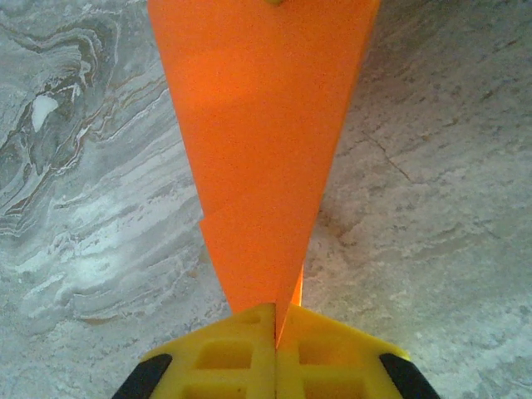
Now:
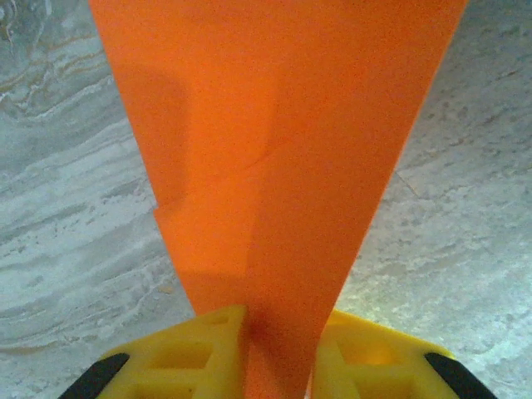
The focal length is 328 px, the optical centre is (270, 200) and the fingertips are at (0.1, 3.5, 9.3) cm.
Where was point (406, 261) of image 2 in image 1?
[402, 247]
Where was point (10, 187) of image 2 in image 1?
[90, 194]
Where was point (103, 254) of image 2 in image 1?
[148, 245]
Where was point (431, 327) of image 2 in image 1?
[432, 316]
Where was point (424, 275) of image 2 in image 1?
[421, 262]
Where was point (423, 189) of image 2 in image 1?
[417, 173]
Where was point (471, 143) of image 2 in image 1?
[467, 122]
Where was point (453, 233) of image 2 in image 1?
[451, 217]
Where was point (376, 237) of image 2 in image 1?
[370, 224]
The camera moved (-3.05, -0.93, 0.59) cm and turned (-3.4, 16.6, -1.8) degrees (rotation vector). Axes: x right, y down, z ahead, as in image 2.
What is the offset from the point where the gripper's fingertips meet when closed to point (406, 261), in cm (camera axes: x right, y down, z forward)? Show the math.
In image 1: (402, 247)
Lens distortion: small
Without the rotation = (402, 247) rotated by (3.4, -16.6, 1.8) degrees = (299, 227)
Shift in x = 299 - 406 = -107 px
Pixels from centre = 299 - 270 = 29 px
Depth = (focal length * move right - pixels from centre * move ahead) / shift = (328 * (-3.05) - 29 * 0.59) / (-107) = (-1000.4 - 17.11) / (-107) = -1017.51 / (-107) = 9.5 cm
Right of the camera = (x - centre x) * depth / focal length = (406 - 270) * 9.5 / 328 = 3.9 cm
Down from the camera = (y - centre y) * depth / focal length = (261 - 200) * 9.5 / 328 = 1.8 cm
From the fingertips = (right, down, depth) - fingertips = (3.9, 1.8, 9.5) - (0.1, 3.5, 9.3) = (3.8, -1.7, 0.2) cm
Would closing now pinch that exact spot? maybe
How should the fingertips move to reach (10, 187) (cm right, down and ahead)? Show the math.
In image 1: (90, 194)
Lens distortion: small
Without the rotation = (90, 194) rotated by (3.4, -16.6, 1.8) degrees = (-63, 162)
Shift in x = -63 - 10 = -73 px
Pixels from centre = -63 - 270 = -333 px
Depth = (focal length * move right - pixels from centre * move ahead) / shift = (328 * (-3.05) - (-333) * 0.59) / (-73) = (-1000.4 - (-196.47)) / (-73) = -803.93 / (-73) = 11.0 cm
Right of the camera: about -8.9 cm
Down from the camera: about -0.4 cm
From the fingertips = (right, down, depth) - fingertips = (-8.9, -0.4, 11.0) - (0.1, 3.5, 9.3) = (-9.0, -3.9, 1.7) cm
Would closing now pinch that exact spot? no
